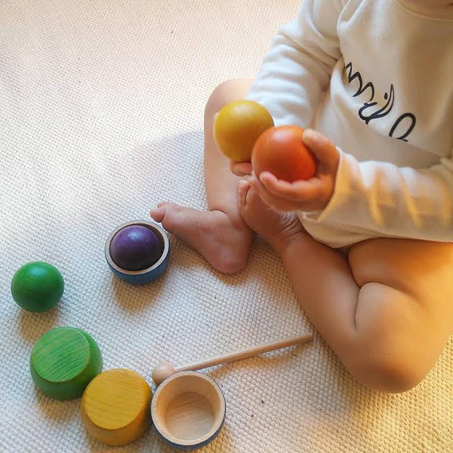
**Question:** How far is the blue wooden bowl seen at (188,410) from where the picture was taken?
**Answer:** approximately 0.753 meters

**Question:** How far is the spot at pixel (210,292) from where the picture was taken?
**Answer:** approximately 0.824 meters

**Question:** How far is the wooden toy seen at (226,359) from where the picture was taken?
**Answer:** approximately 0.778 meters

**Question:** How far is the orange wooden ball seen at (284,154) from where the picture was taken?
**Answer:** approximately 0.636 meters

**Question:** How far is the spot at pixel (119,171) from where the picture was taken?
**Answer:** approximately 0.907 meters

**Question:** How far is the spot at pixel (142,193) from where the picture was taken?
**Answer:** approximately 0.891 meters

